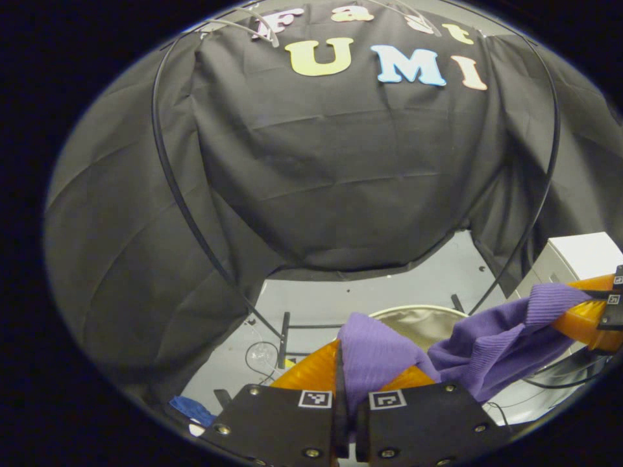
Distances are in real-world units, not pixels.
Measure how far the spot at column 233, row 227 and the spot at column 178, row 183 are from each other.
=> The straight-line distance between the spot at column 233, row 227 and the spot at column 178, row 183 is 421 millimetres.
Let me know whether the spot at column 422, row 284 is farther from the camera than 2000 millimetres.
=> no
Work out how far the spot at column 406, row 277 is from the spot at column 422, row 284.
=> The 3D distance between the spot at column 406, row 277 and the spot at column 422, row 284 comes to 113 millimetres.
What is the depth value of the spot at column 406, row 277?
=> The distance between the lens and the spot at column 406, row 277 is 1152 millimetres.
If you measured from the camera, how much farther would the spot at column 233, row 227 be than the spot at column 475, row 100?
=> The spot at column 233, row 227 is more remote from the camera than the spot at column 475, row 100 by 553 millimetres.
Verify: the spot at column 360, row 268 has smaller depth from the camera than the spot at column 241, row 168.
=> no
